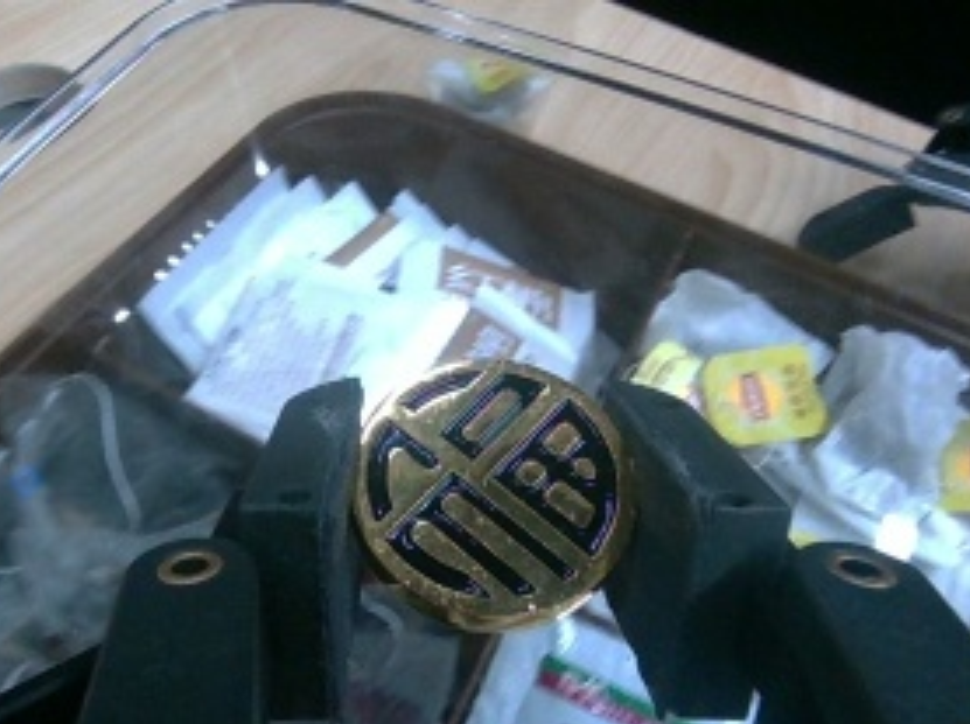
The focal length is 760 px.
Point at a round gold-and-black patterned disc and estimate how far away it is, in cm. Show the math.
Position in the image: (495, 515)
Edges: (493, 362), (493, 627)
Apparent size = 627 - 362 = 265 px
Actual size ≈ 3.2 cm
Depth = focal length × actual size / apparent size = 760 × 3.2 / 265 = 9.2 cm
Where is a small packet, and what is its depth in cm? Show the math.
Position in the image: (761, 400)
Edges: (755, 350), (771, 443)
Apparent size = √((771 - 755)² + (443 - 350)²) = 94 px
Actual size ≈ 2.8 cm
Depth = focal length × actual size / apparent size = 760 × 2.8 / 94 = 22.6 cm
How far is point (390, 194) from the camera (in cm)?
26.4
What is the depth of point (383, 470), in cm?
9.2
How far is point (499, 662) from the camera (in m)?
0.164
